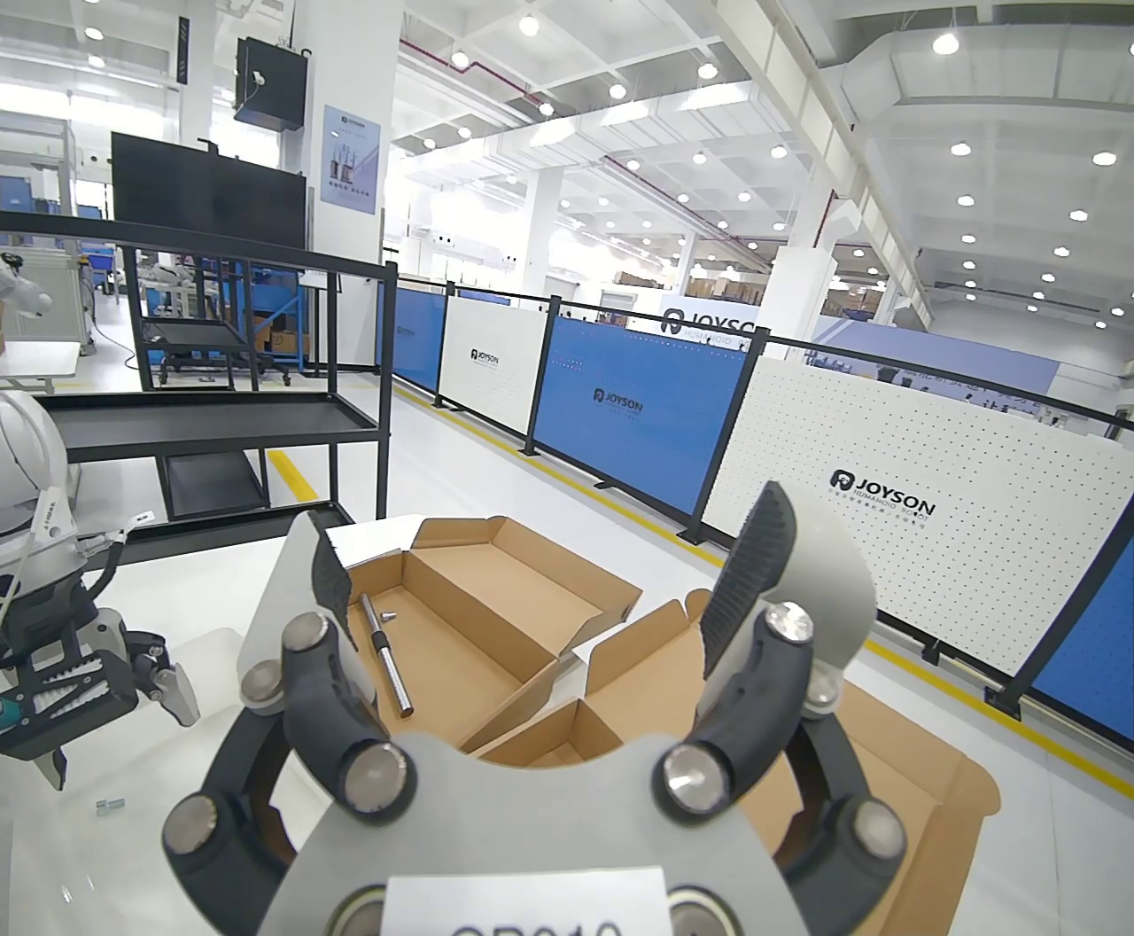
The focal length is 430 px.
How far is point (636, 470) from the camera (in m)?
2.313
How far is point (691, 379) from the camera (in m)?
2.038
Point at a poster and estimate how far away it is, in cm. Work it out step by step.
Position in the image: (352, 141)
Endpoints: (347, 207), (352, 115)
Size in the image = √((352 - 347)² + (207 - 115)²) = 92 px
Real size ≈ 54.6 cm
Depth = focal length × real size / size in the image = 430 × 54.6 / 92 = 255.2 cm
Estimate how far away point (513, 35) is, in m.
3.344
